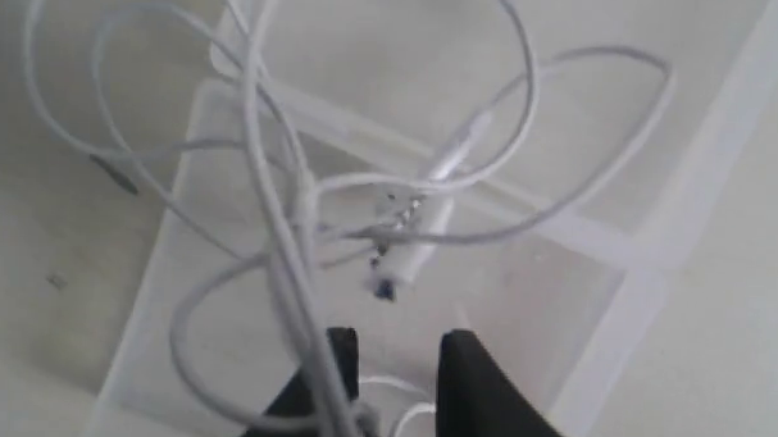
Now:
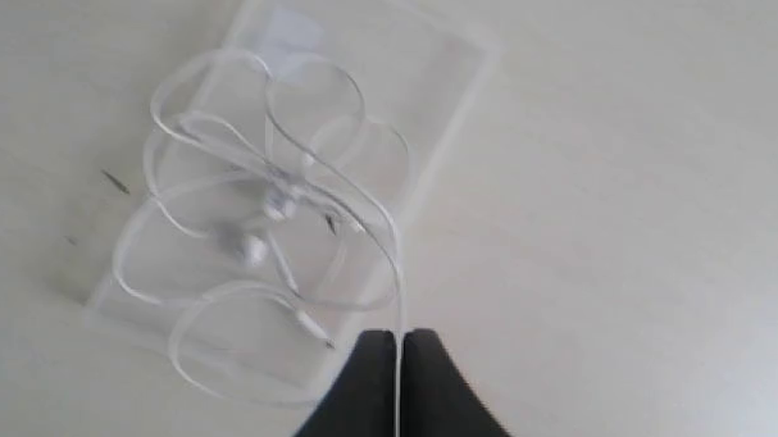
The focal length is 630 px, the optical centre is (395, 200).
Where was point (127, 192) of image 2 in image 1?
[136, 192]
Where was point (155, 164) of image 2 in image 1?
[183, 139]
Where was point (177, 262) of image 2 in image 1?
[232, 313]
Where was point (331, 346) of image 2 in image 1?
out of view
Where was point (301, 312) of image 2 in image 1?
hidden
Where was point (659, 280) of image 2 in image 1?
out of view
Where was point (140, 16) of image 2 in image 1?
out of view
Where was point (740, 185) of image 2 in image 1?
out of view
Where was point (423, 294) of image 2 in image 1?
[681, 372]
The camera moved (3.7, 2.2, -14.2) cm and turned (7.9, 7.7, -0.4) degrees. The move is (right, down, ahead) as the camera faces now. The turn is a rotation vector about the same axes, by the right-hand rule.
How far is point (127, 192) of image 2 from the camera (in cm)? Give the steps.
In image 1: (136, 192)
Lens distortion: small
Corrected for the turn = (136, 192) rotated by (-7.9, -7.7, 0.4) degrees = (28, 280)
Disparity in x = 28 - 127 = -99 px
Pixels from centre = 28 - 395 = -367 px
Depth = (focal length * move right - pixels from centre * move ahead) / disparity = (630 * 3.7 - (-367) * (-14.2)) / (-99) = (2331 - 5211.4) / (-99) = -2880.4 / (-99) = 29.1 cm
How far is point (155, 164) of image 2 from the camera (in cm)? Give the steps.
In image 1: (183, 139)
Lens distortion: small
Corrected for the turn = (183, 139) rotated by (-7.9, -7.7, 0.4) degrees = (85, 223)
Disparity in x = 85 - 155 = -70 px
Pixels from centre = 85 - 395 = -310 px
Depth = (focal length * move right - pixels from centre * move ahead) / disparity = (630 * 3.7 - (-310) * (-14.2)) / (-70) = (2331 - 4402) / (-70) = -2071 / (-70) = 29.6 cm
